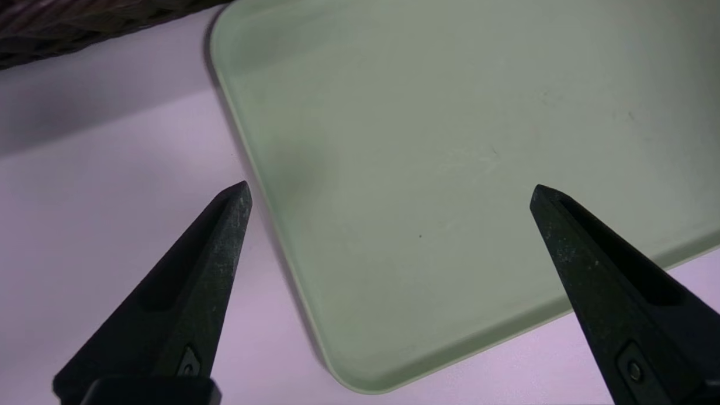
Measured from the camera, the farther of the spot at (x=670, y=391) and the spot at (x=300, y=294) is the spot at (x=300, y=294).
The image puts the spot at (x=251, y=341) at a depth of 0.246 m.
From the lens, the spot at (x=453, y=33) is about 0.259 m away.
Measured from the camera, the spot at (x=414, y=180) is 0.256 m away.
